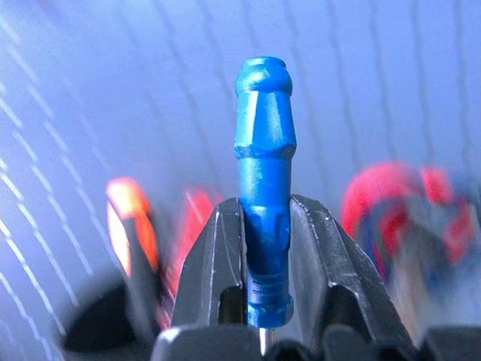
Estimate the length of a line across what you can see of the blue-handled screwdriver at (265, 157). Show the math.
Physical span ≈ 9.1 cm
Opposite edges: (265, 56), (265, 327)
Span in the image = 327 − 56 = 271 px
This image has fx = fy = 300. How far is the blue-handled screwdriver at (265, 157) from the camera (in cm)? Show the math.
Distance from the camera = focal length × physical span ÷ span in the image = 300 × 9.1 ÷ 271 = 10.1 cm
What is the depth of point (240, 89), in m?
0.098
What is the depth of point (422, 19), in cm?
21.8
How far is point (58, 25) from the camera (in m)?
0.209
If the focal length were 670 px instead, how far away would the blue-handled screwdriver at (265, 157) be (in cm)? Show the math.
Distance from the camera = focal length × physical span ÷ span in the image = 670 × 9.1 ÷ 271 = 22.5 cm
